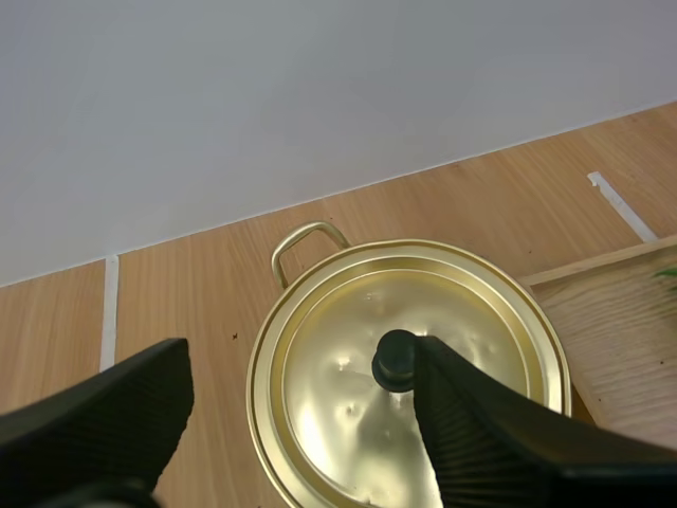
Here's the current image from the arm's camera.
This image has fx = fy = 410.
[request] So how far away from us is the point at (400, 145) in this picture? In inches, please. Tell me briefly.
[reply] Somewhere near 14.5 inches.
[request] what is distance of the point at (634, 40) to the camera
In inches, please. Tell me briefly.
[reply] That's 13.4 inches.
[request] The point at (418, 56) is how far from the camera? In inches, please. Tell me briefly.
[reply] Estimated at 11.9 inches.
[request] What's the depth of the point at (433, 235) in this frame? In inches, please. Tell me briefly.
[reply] It's 14.0 inches away.
